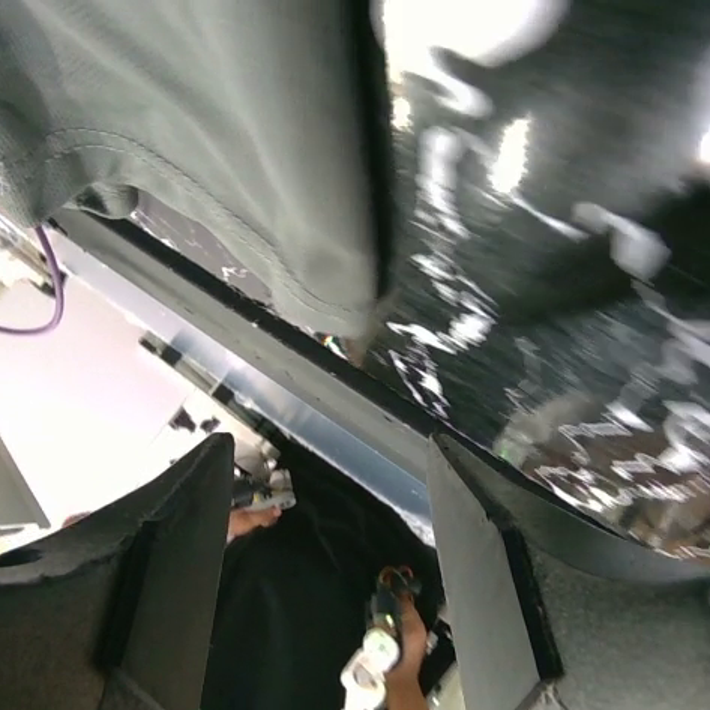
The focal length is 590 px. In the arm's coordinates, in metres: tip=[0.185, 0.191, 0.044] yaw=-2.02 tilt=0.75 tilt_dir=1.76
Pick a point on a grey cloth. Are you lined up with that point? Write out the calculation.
Grey cloth: at (212, 105)
Going straight down, the gripper lands at: (420, 321)
Error right in the picture ~ -0.056 m
Error up in the picture ~ 0.049 m
Picture right, in the arm's axes = (cos(yaw), sin(yaw)) = (cos(-2.02), sin(-2.02)) = (-0.434, -0.901)
Picture up, in the arm's axes = (-sin(yaw), cos(yaw)) = (0.901, -0.434)
Move = error right * picture right + error up * picture up = -0.056 * (-0.434, -0.901) + 0.049 * (0.901, -0.434) = (0.068, 0.029) m
Target = tip + move = (0.185, 0.191) + (0.068, 0.029) = (0.253, 0.220) m
Distance to move = sqrt(0.068**2 + 0.029**2) = 0.074 m
Lined up (within 0.02 m)? 0.074 >= 0.02, so no
